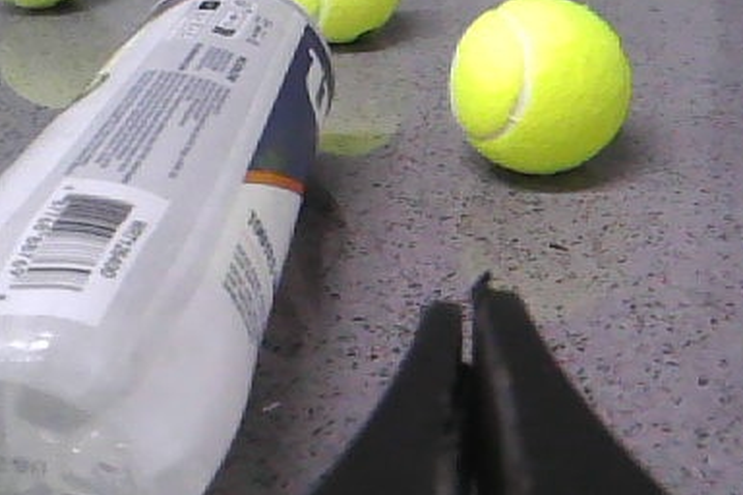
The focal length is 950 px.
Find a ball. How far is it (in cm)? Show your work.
Position in the image: (540, 84)
Edge pixels: (449, 85), (631, 85)
Size in the image = 631 − 449 = 182 px
True size ≈ 6.6 cm
Distance = focal length × true size / size in the image = 950 × 6.6 / 182 = 34.5 cm
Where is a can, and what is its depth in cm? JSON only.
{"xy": [117, 267], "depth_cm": 18.7}
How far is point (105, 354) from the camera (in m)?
0.17
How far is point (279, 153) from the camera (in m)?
0.26
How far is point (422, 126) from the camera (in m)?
0.40
